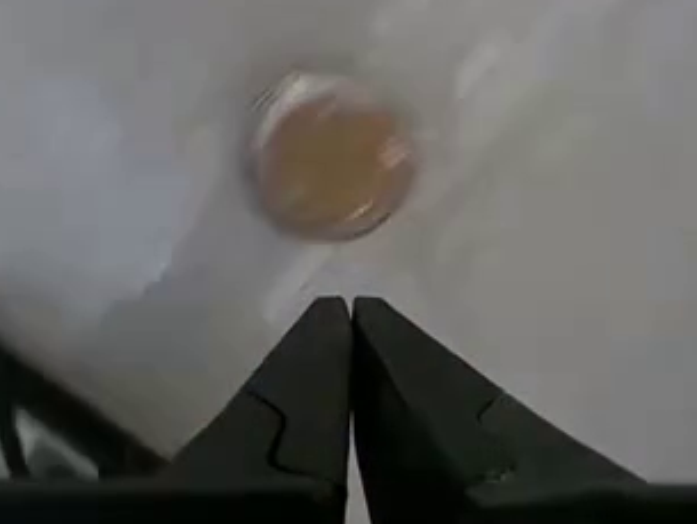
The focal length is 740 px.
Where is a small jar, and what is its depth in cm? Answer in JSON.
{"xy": [334, 156], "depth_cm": 21.7}
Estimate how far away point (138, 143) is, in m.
0.22
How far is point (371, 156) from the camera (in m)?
0.22
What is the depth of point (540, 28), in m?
0.21
